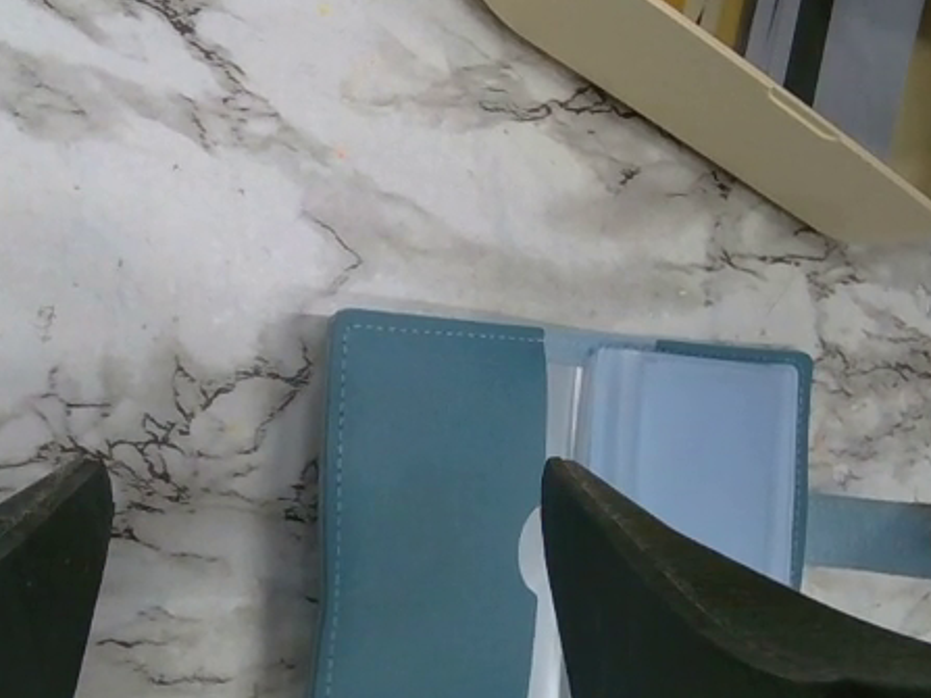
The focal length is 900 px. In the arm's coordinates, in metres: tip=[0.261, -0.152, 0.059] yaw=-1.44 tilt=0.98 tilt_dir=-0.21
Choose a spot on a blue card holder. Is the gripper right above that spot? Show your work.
Blue card holder: at (465, 401)
Going straight down, the gripper lands at: (233, 459)
Gap right in the picture ≈ 0.049 m
Gap up in the picture ≈ 0.013 m
Picture right, in the arm's axes = (cos(yaw), sin(yaw)) = (cos(-1.44), sin(-1.44)) = (0.130, -0.991)
Picture up, in the arm's axes = (-sin(yaw), cos(yaw)) = (0.991, 0.130)
Move = gap right × picture right + gap up × picture up = 0.049 × (0.130, -0.991) + 0.013 × (0.991, 0.130) = (0.019, -0.047) m
New position = tip + move = (0.261, -0.152) + (0.019, -0.047) = (0.280, -0.199) m
Distance to move = √(0.019² + (-0.047)²) = 0.051 m
Lined up (within 0.02 m)? 0.051 ≥ 0.02, so no
